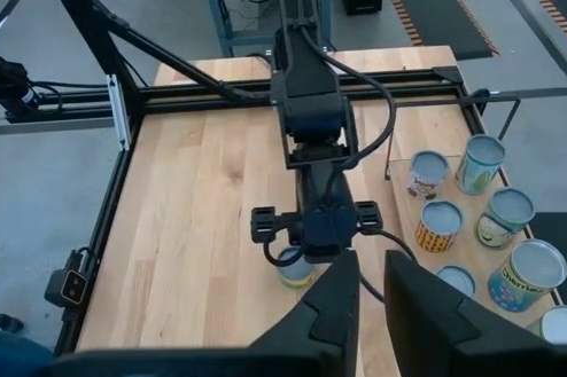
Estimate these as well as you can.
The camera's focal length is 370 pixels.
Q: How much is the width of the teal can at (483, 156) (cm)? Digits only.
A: 5.8
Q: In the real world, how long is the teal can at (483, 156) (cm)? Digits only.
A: 10.3
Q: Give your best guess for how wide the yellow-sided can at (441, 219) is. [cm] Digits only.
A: 6.0
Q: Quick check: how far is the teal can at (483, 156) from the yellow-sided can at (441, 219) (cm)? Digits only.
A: 13.3
